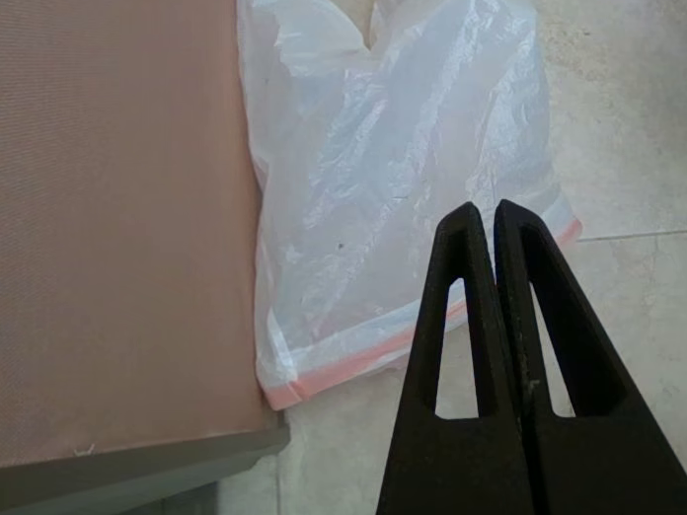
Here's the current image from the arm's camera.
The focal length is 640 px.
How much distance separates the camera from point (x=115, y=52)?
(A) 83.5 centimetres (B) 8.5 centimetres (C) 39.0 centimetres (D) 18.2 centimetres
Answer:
C
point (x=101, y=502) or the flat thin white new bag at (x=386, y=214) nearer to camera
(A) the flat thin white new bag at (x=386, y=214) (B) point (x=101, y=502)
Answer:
B
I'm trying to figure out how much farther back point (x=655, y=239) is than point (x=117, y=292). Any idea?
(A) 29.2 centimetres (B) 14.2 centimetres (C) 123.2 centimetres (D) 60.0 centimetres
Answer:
A
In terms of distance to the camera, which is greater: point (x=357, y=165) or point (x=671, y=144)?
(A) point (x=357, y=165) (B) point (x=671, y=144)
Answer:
B
